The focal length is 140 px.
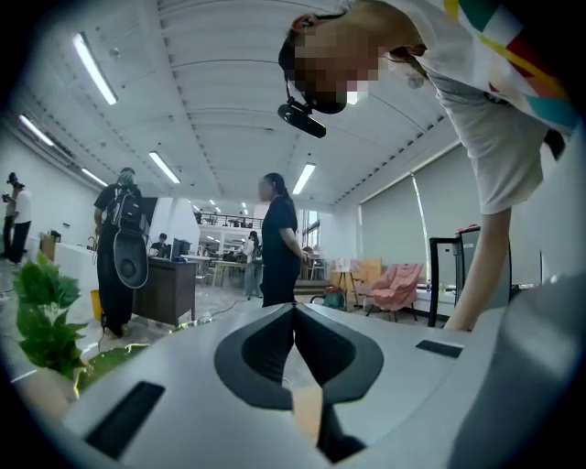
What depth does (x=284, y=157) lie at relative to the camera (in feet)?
8.58

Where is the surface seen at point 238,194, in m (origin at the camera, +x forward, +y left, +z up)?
(4.208, 1.751, 1.347)

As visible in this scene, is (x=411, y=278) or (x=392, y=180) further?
(x=392, y=180)

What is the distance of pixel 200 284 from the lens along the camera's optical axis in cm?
342.7

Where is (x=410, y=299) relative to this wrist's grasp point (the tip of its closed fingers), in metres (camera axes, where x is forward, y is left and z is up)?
(1.501, -1.768, -0.895)

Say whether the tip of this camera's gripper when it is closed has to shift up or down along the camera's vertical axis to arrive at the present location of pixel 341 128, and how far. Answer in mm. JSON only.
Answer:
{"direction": "up", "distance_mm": 1789}

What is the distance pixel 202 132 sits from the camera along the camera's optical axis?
1.85 metres

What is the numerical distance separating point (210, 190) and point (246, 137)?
2.56 metres

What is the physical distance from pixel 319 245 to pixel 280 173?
346.9 cm

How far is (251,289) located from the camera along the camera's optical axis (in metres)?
3.01

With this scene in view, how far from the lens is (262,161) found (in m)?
2.76

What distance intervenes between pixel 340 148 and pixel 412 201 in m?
1.79

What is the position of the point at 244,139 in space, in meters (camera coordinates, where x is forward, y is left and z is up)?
(2.137, 0.864, 1.750)

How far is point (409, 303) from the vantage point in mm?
1604

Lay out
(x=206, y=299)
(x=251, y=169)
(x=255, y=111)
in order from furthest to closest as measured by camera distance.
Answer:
(x=251, y=169)
(x=206, y=299)
(x=255, y=111)

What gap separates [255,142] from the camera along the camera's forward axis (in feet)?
7.26

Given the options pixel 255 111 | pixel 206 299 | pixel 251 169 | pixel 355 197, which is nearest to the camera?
pixel 255 111

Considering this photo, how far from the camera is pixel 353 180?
10.841 ft

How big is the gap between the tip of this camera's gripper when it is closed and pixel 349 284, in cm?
330.2

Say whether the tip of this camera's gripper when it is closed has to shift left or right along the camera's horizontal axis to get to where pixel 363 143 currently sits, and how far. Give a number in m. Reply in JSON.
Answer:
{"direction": "right", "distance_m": 1.275}

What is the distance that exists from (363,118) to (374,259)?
2751mm

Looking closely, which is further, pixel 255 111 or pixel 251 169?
pixel 251 169

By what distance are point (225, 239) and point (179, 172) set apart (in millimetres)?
2634

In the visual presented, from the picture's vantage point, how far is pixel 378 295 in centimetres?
176.6

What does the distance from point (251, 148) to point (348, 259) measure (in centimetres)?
289.4

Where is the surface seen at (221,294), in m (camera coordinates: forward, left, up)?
(2.851, 1.649, -1.343)

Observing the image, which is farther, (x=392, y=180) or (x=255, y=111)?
(x=392, y=180)
